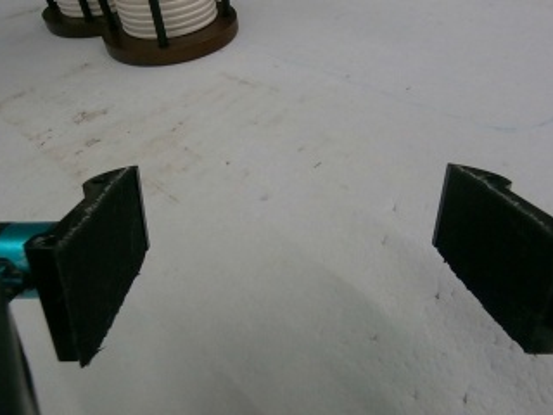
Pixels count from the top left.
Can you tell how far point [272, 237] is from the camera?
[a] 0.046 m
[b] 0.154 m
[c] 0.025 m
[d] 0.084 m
[b] 0.154 m
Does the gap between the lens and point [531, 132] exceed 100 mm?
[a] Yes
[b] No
[a] Yes
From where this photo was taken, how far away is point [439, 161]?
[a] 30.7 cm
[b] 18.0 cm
[b] 18.0 cm
